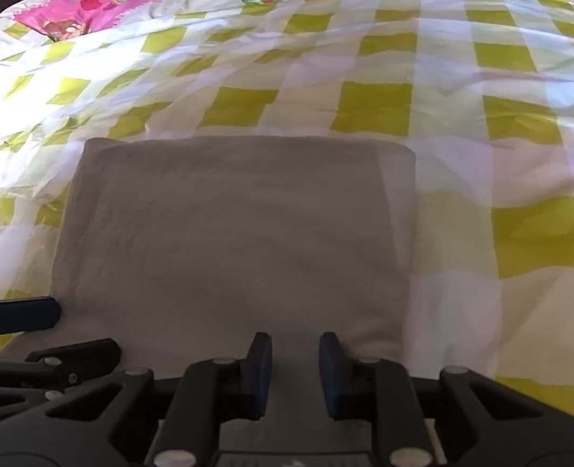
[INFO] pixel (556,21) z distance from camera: 35.4 cm
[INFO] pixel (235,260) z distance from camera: 19.4 cm
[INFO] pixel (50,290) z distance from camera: 20.8 cm
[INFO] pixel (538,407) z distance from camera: 6.3 cm
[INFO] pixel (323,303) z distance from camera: 17.5 cm
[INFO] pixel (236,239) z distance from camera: 19.9 cm
